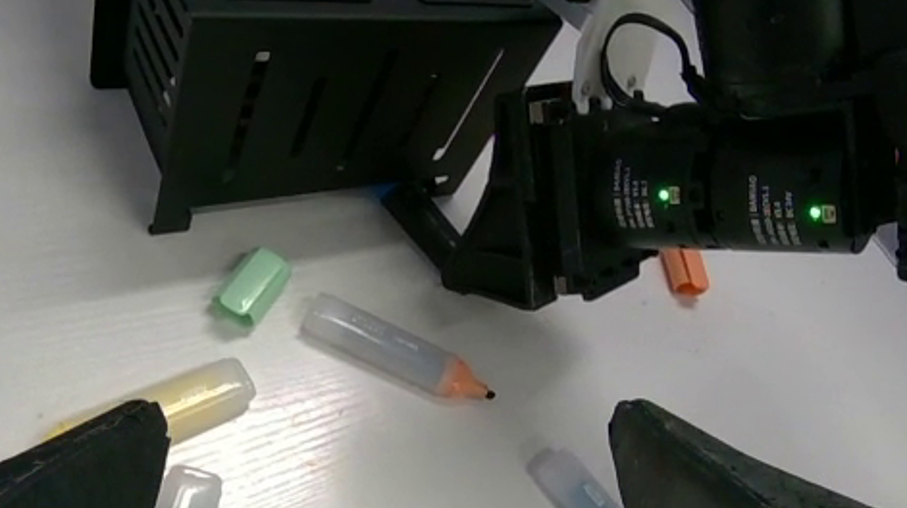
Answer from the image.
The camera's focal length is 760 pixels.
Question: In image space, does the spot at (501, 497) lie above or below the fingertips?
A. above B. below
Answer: B

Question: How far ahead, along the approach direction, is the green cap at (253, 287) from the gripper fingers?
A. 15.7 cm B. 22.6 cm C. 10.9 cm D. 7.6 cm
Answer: A

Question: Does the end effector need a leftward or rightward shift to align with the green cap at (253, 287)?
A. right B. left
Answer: B

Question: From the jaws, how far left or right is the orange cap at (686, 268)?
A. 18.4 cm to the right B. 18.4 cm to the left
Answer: A

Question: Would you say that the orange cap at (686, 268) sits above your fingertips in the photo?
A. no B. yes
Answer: B

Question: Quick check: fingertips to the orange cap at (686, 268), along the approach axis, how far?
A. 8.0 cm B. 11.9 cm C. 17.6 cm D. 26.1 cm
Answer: D

